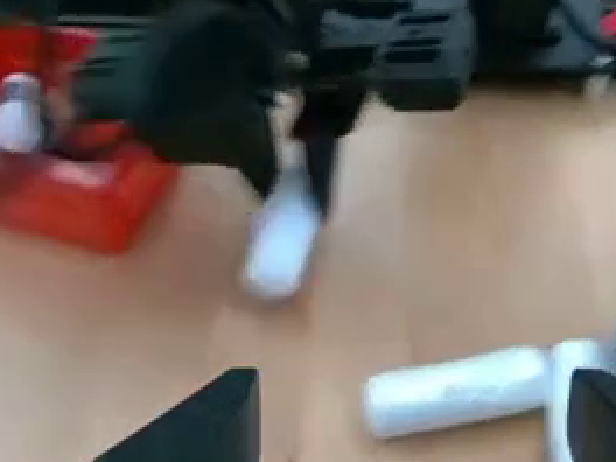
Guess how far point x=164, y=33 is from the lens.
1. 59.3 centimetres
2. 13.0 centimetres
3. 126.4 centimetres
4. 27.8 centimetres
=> 4
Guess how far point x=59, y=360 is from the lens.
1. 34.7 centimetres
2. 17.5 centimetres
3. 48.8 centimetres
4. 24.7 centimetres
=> 1
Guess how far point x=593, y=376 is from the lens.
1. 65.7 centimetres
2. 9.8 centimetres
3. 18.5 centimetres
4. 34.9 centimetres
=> 2
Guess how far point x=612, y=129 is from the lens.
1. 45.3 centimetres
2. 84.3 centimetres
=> 1
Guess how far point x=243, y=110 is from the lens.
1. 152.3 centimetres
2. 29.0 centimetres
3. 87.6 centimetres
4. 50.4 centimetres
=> 2
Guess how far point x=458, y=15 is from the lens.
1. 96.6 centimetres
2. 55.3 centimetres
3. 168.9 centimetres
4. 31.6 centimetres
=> 4
